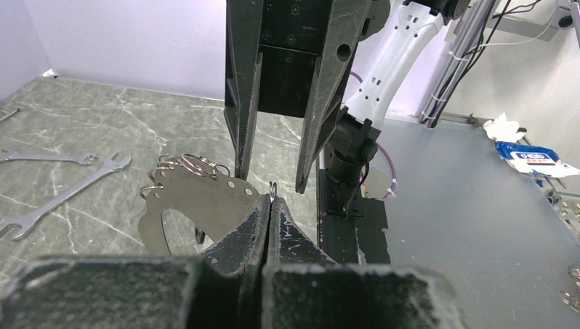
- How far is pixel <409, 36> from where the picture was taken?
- 18.8 inches
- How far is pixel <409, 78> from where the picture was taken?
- 31.2 inches
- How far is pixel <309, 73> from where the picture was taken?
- 7.9 inches
